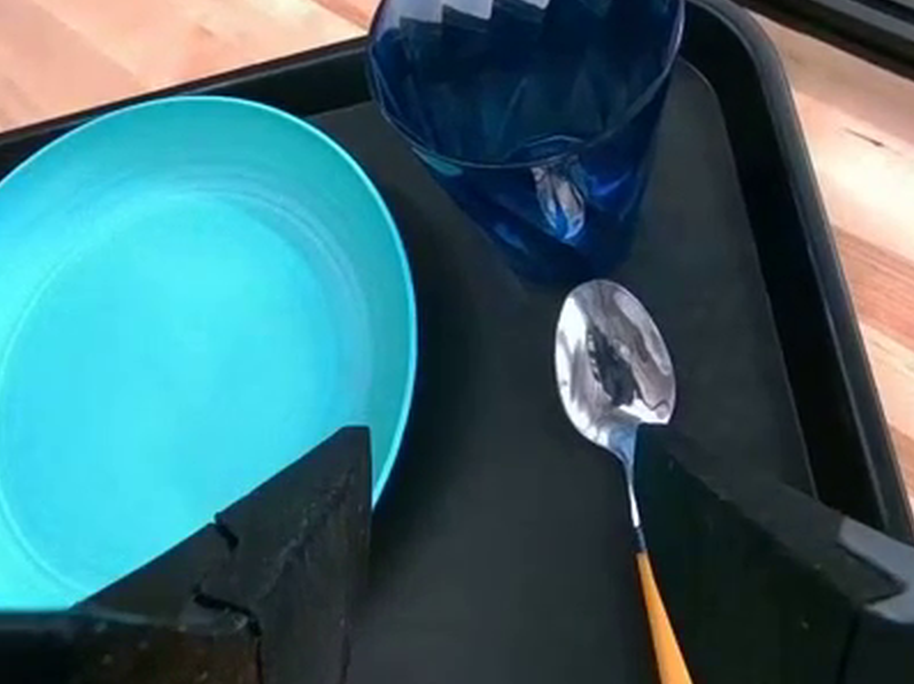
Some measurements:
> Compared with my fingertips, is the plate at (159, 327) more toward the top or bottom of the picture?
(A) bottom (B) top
(B) top
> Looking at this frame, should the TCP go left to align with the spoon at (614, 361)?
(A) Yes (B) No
(B) No
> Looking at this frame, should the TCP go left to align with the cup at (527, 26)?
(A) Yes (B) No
(B) No
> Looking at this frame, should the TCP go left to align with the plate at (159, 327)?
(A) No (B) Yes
(B) Yes
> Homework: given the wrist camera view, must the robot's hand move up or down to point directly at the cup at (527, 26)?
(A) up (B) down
(A) up
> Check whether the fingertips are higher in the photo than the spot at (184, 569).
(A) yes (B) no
(A) yes
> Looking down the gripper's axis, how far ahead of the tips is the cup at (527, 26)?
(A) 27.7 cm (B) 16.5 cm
(B) 16.5 cm
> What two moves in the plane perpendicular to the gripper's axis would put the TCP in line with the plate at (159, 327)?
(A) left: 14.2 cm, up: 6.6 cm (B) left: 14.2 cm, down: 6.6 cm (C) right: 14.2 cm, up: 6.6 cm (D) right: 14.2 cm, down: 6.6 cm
(B) left: 14.2 cm, down: 6.6 cm
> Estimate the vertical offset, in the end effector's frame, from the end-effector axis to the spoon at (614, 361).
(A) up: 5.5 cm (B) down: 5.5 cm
(B) down: 5.5 cm
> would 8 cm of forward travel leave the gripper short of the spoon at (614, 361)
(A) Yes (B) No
(A) Yes
